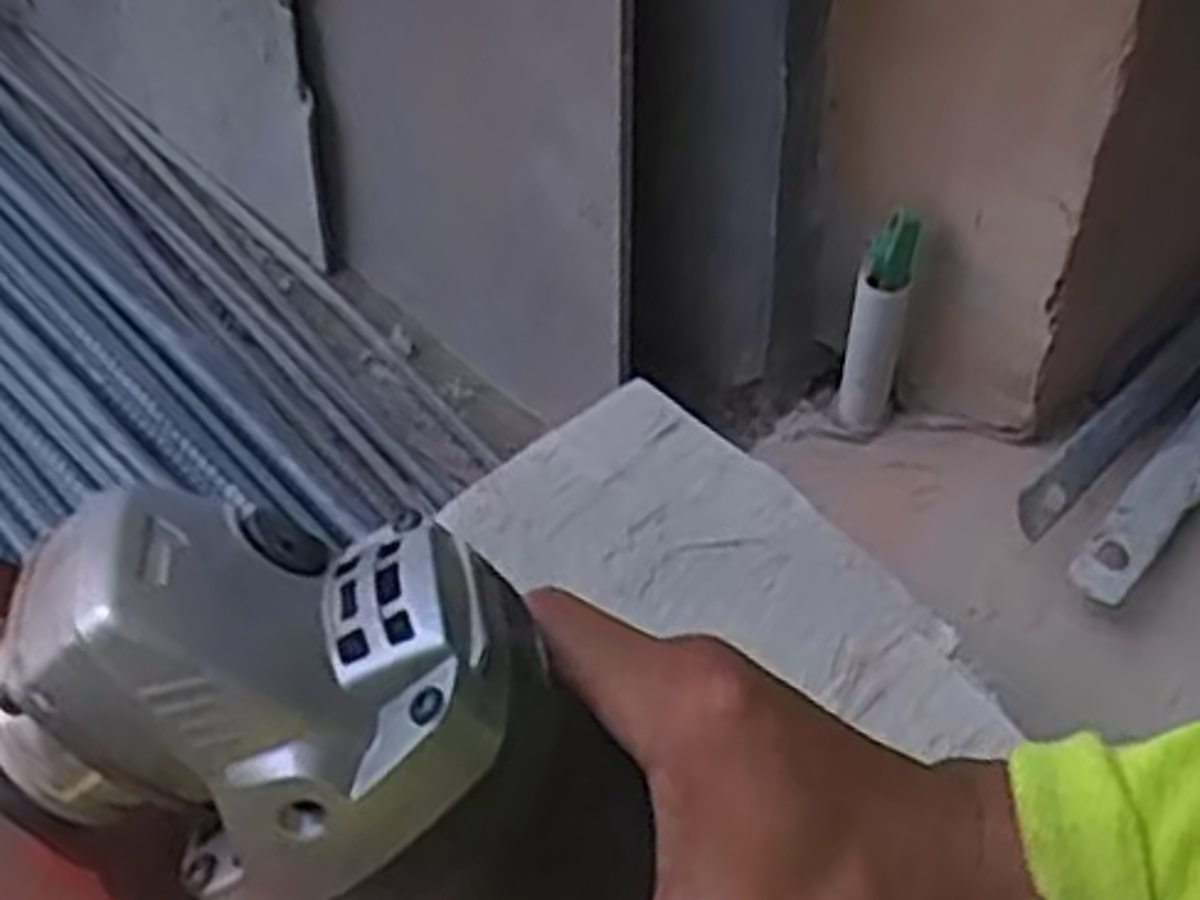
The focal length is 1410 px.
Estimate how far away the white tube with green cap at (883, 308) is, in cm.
72.8
